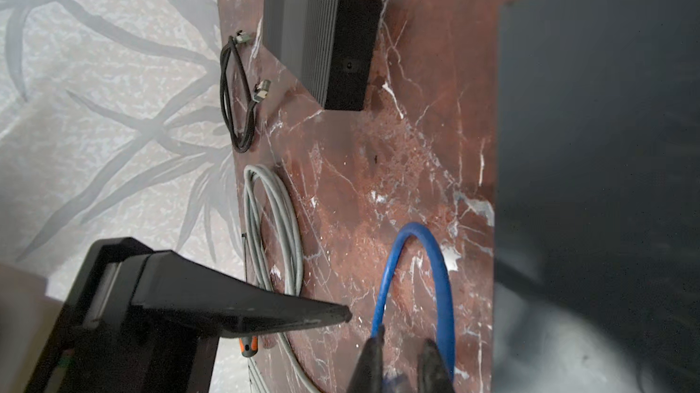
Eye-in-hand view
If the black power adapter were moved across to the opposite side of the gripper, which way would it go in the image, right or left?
Right
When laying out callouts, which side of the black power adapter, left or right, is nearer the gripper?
Right
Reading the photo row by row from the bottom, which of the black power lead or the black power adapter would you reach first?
The black power lead
